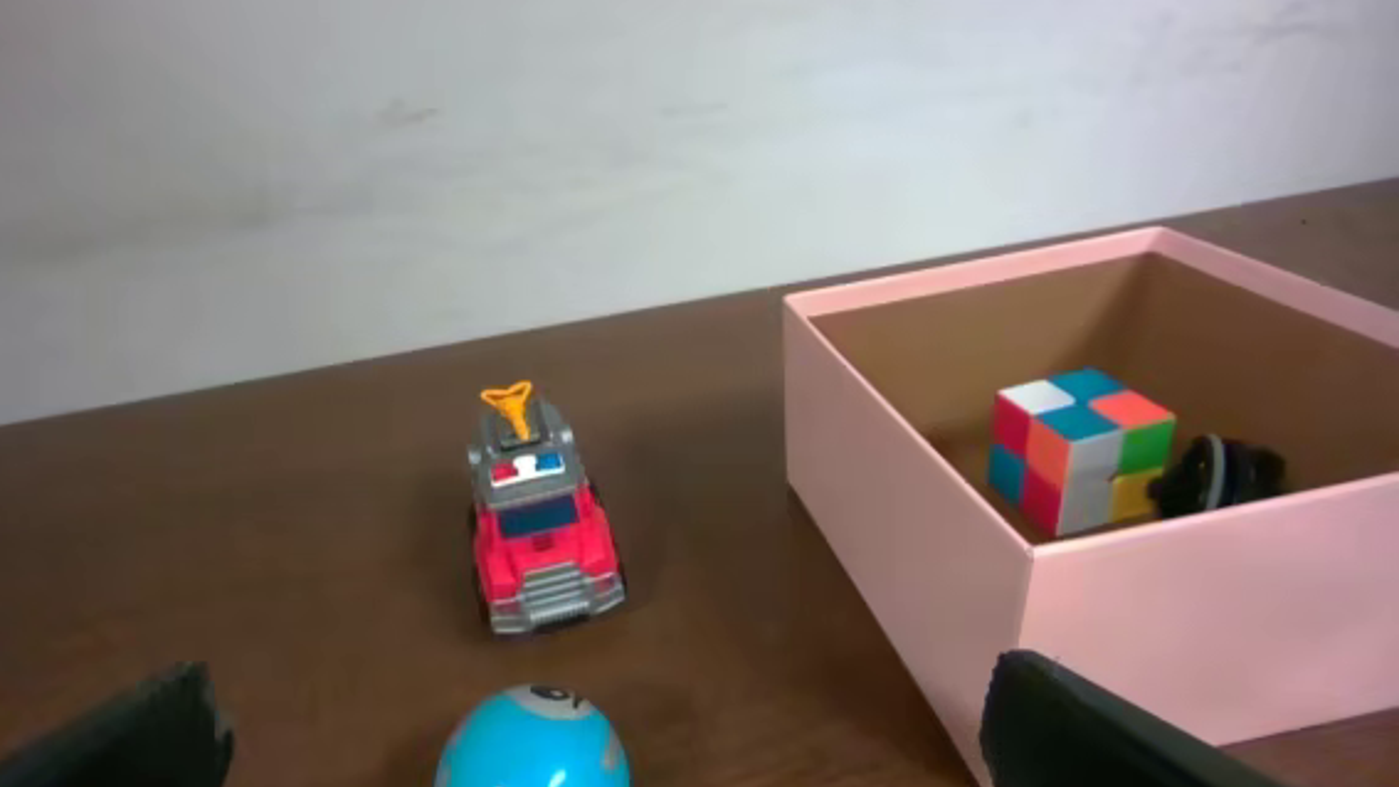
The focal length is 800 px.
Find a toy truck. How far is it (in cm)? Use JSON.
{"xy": [551, 578], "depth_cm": 32.7}
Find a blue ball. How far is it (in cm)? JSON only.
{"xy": [536, 775], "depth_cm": 22.6}
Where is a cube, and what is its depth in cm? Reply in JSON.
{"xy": [1084, 435], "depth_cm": 32.9}
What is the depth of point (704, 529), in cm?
39.5
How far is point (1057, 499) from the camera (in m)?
0.343
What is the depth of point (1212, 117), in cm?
62.5
